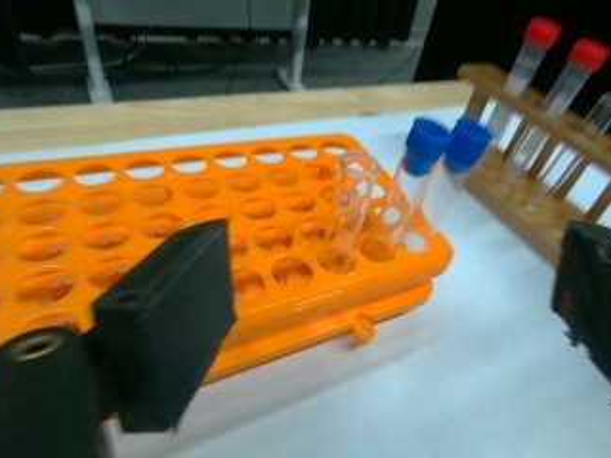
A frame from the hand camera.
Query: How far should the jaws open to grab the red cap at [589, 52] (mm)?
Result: about 21 millimetres
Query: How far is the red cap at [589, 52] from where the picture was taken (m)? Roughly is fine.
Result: about 0.26 metres
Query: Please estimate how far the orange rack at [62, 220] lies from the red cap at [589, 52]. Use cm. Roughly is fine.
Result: about 31 centimetres
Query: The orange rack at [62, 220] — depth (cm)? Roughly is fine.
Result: about 18 centimetres
